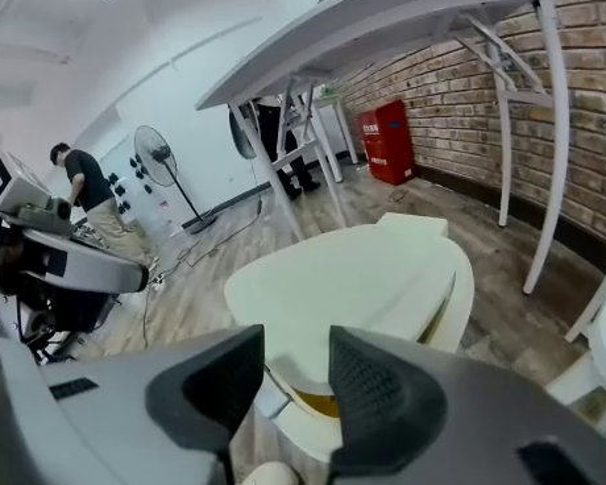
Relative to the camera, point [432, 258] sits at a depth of 7.8in.
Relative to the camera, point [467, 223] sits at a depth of 28.2in.
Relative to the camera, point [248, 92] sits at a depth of 16.6in.
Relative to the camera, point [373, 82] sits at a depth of 44.6in.
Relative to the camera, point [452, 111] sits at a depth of 27.1in.
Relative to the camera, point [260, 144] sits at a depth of 20.8in.
